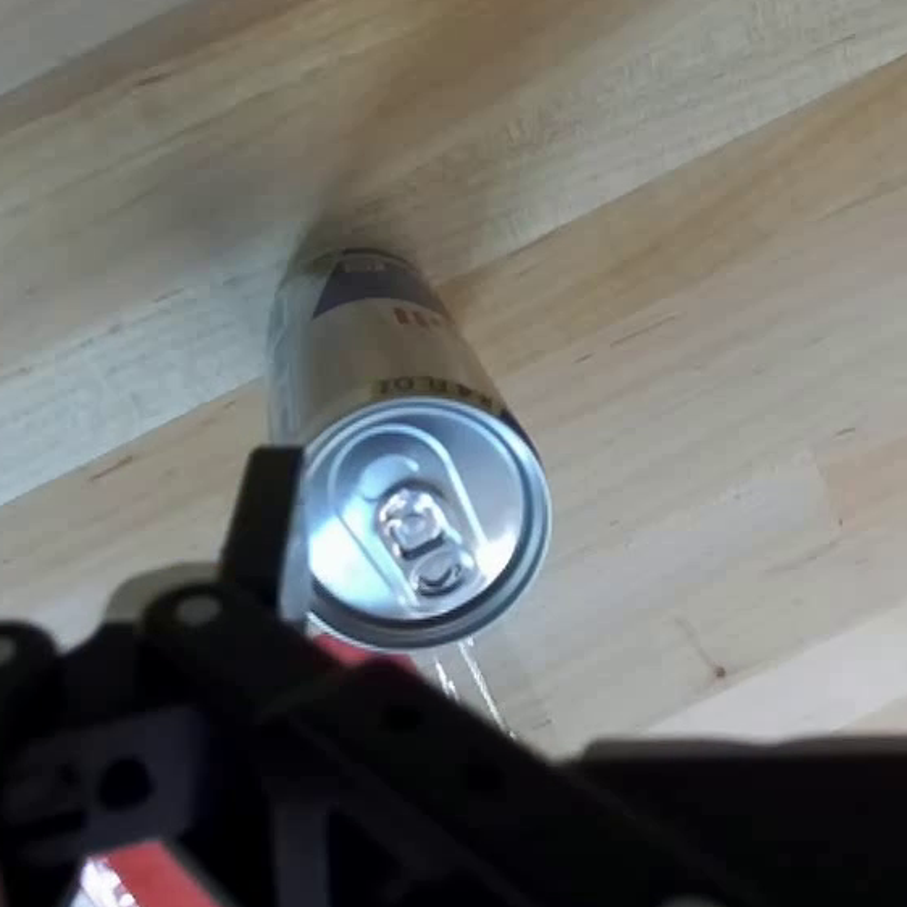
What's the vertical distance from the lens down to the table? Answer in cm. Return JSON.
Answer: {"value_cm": 33.2}
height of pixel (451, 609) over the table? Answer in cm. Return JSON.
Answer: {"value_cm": 13.3}
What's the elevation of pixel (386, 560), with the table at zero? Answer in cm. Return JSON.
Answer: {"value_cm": 13.3}
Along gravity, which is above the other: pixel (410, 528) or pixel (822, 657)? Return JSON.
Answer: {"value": "pixel (410, 528)"}
